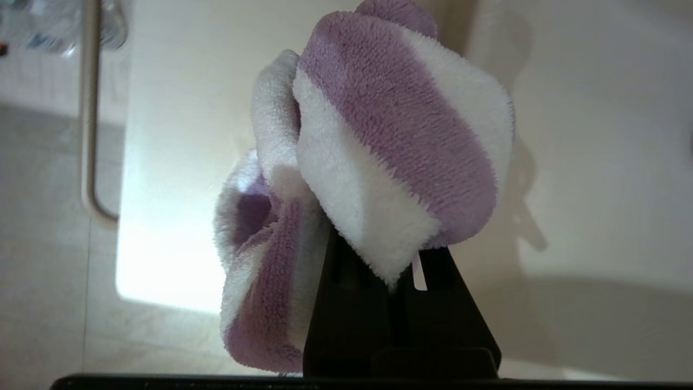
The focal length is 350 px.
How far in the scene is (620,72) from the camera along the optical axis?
299mm

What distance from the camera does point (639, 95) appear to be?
0.303m

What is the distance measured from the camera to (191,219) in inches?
10.78

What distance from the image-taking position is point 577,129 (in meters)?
0.307

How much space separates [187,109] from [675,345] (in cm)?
49.5

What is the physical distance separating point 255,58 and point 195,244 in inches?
5.88

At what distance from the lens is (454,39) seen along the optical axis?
10.53 inches

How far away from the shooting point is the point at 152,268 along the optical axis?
0.283 m

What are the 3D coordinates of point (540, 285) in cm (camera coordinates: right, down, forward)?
(18.1, 8.1, 32.8)

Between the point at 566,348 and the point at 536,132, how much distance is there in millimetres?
214

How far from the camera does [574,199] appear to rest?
317 millimetres

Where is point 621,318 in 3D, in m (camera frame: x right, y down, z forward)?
(0.265, 0.115, 0.336)

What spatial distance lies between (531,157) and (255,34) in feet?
0.818

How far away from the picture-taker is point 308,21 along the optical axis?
24.5cm
